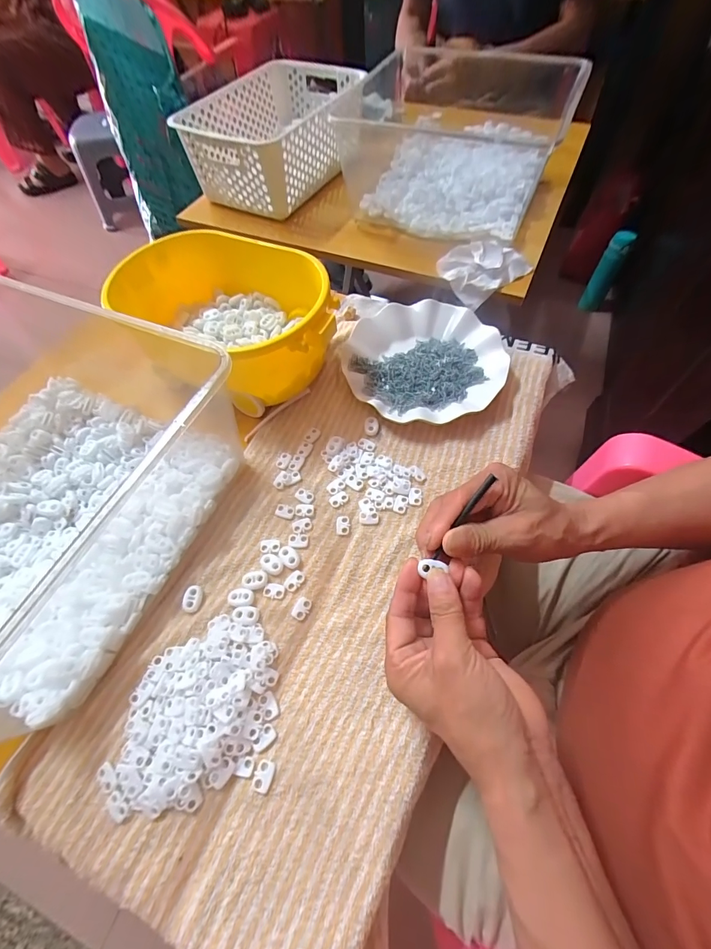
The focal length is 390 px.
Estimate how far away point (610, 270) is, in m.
1.195
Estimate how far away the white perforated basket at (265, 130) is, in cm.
68.1
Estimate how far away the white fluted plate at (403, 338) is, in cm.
46.1
